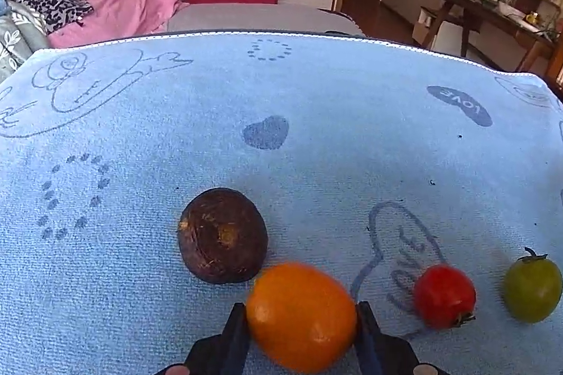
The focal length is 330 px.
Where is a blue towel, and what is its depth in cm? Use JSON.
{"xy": [35, 274], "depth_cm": 12.1}
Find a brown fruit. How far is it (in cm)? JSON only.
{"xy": [223, 240], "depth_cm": 13.1}
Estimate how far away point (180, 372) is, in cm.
7.8
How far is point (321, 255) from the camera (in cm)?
15.7
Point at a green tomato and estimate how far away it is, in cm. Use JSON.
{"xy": [532, 288], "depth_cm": 13.1}
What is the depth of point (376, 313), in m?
0.141
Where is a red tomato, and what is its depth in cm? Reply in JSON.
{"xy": [443, 293], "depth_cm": 12.8}
